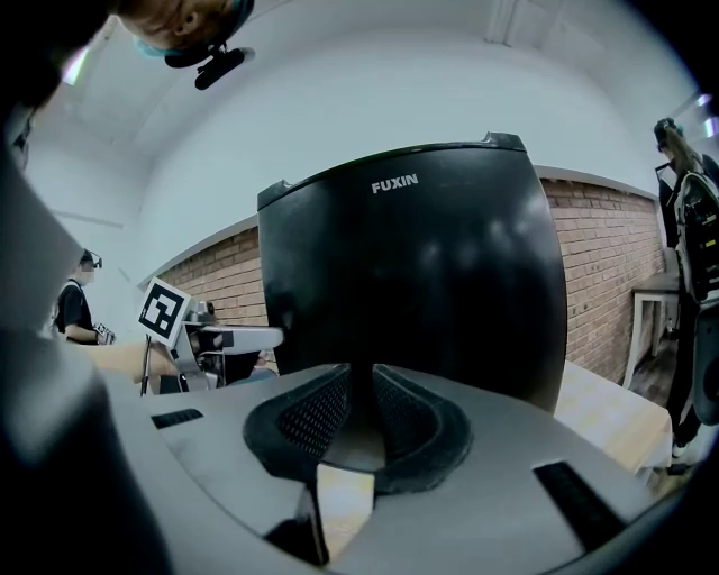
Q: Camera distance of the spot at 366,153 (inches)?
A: It's 21.6 inches away.
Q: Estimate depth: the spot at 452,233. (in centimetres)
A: 16.5 centimetres, roughly.
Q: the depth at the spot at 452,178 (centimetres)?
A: That's 16.2 centimetres.
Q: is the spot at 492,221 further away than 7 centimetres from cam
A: yep
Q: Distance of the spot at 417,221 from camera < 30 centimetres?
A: yep
